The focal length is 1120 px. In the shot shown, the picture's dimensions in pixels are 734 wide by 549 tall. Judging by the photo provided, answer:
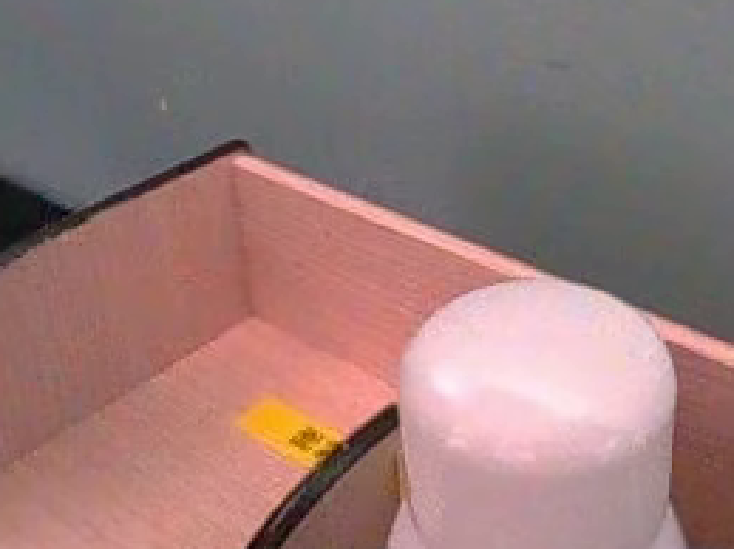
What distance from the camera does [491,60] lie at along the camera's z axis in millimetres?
358

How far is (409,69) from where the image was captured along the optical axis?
384mm

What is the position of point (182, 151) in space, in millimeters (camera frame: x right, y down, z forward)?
(-80, -55, 503)

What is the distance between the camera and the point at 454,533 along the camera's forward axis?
0.437ft

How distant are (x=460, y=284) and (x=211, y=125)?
0.236 metres

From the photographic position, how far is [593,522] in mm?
127

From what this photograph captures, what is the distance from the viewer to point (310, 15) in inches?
16.00

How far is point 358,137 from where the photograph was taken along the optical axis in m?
0.419

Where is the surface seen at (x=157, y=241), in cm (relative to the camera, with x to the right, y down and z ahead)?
(-5.5, -0.9, 30.6)

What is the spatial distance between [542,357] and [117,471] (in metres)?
0.185

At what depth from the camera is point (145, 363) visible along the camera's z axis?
0.319 m

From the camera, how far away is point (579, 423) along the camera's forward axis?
12.2 cm

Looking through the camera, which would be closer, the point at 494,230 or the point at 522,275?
the point at 522,275

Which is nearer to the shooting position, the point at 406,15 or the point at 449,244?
the point at 449,244

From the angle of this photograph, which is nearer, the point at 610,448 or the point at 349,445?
the point at 610,448

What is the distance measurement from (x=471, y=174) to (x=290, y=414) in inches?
4.90

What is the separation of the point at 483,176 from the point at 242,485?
0.150 meters

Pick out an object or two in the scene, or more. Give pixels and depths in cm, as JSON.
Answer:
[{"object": "bottle", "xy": [542, 544], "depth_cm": 12.8}]
